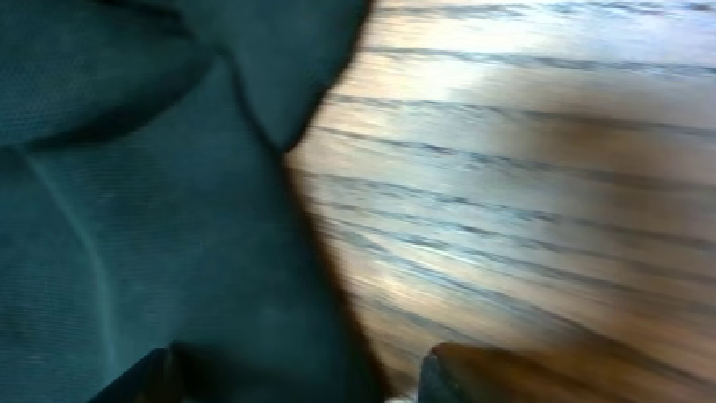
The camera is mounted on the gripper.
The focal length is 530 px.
Relative to the gripper, the black fabric garment at <68, 55> is on the left.
The range from the camera to the black fabric garment at <68, 55> is 3.6 in.
